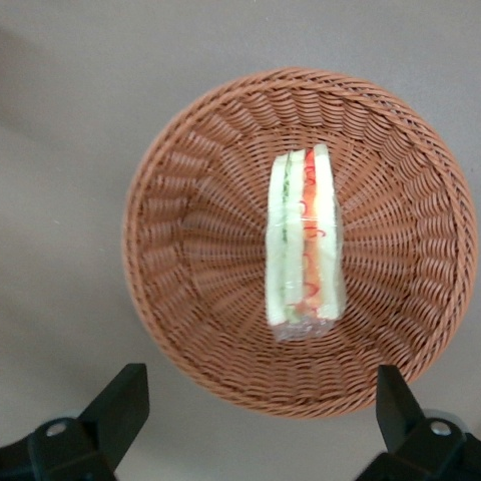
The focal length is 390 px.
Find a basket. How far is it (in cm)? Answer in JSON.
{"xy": [192, 261], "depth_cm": 37.1}
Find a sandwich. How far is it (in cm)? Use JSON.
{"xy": [304, 236], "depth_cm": 27.4}
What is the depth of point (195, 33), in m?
0.345
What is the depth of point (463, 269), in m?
0.301
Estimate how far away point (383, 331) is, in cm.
36.4
